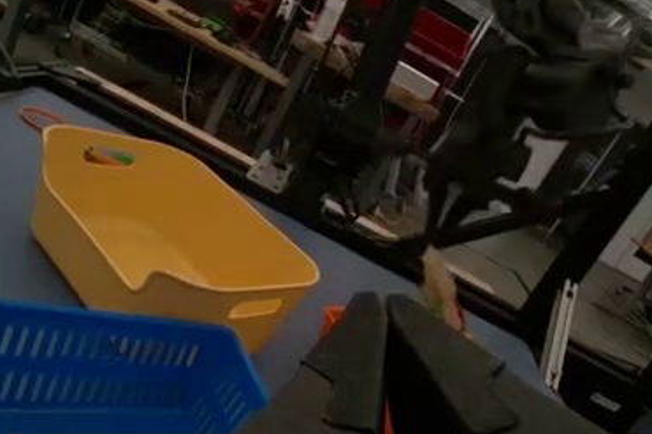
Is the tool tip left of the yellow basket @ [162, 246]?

nope

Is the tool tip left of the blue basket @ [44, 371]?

nope

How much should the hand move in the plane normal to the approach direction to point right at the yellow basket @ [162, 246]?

16.6 centimetres to the left, 13.6 centimetres down

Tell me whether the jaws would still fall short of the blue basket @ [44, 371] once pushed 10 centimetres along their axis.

yep

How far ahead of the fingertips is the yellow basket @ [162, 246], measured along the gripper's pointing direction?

approximately 37.1 centimetres

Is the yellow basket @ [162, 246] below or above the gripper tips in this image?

above

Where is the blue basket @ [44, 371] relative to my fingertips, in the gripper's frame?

16.1 centimetres to the left, 11.5 centimetres down, 15.1 centimetres forward

